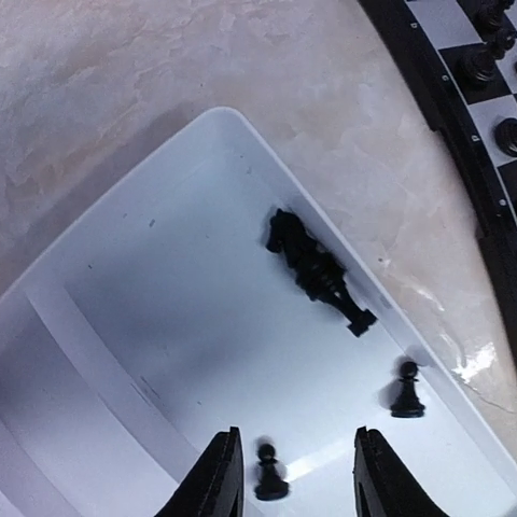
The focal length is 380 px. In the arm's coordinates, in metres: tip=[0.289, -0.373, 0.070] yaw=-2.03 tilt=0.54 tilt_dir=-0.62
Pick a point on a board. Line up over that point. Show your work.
Board: at (427, 35)
Where the gripper would land: (282, 390)
Gap right in the image: about 0.071 m
Gap up in the image: about 0.162 m
Image right, in the arm's axes = (cos(yaw), sin(yaw)) = (cos(-2.03), sin(-2.03)) = (-0.443, -0.896)
Image up, in the arm's axes = (-sin(yaw), cos(yaw)) = (0.896, -0.443)
Move = gap right * image right + gap up * image up = 0.071 * (-0.443, -0.896) + 0.162 * (0.896, -0.443) = (0.114, -0.135) m
Target = tip + move = (0.289, -0.373) + (0.114, -0.135) = (0.403, -0.508) m
Length of the move = sqrt(0.114^2 + (-0.135)^2) = 0.177 m
Lined up already (within 0.02 m)? 0.177 >= 0.02, so no
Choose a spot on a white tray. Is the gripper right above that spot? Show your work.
White tray: at (156, 331)
Where the gripper would land: (282, 390)
Gap right in the image: about -0.053 m
Gap up in the image: about 0.025 m
Image right, in the arm's axes = (cos(yaw), sin(yaw)) = (cos(-2.03), sin(-2.03)) = (-0.443, -0.896)
Image up, in the arm's axes = (-sin(yaw), cos(yaw)) = (0.896, -0.443)
Move = gap right * image right + gap up * image up = -0.053 * (-0.443, -0.896) + 0.025 * (0.896, -0.443) = (0.046, 0.036) m
Target = tip + move = (0.289, -0.373) + (0.046, 0.036) = (0.335, -0.337) m
Length of the move = sqrt(0.046^2 + 0.036^2) = 0.058 m
Lined up (within 0.02 m)? 0.058 >= 0.02, so no
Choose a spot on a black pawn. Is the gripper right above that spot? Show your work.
Black pawn: at (407, 406)
Where the gripper would land: (282, 390)
Gap right in the image: about 0.053 m
Gap up in the image: about -0.010 m
Image right, in the arm's axes = (cos(yaw), sin(yaw)) = (cos(-2.03), sin(-2.03)) = (-0.443, -0.896)
Image up, in the arm's axes = (-sin(yaw), cos(yaw)) = (0.896, -0.443)
Move = gap right * image right + gap up * image up = 0.053 * (-0.443, -0.896) + (-0.010) * (0.896, -0.443) = (-0.032, -0.043) m
Target = tip + move = (0.289, -0.373) + (-0.032, -0.043) = (0.257, -0.416) m
Length of the move = sqrt((-0.032)^2 + (-0.043)^2) = 0.054 m
Lined up (within 0.02 m)? 0.054 >= 0.02, so no
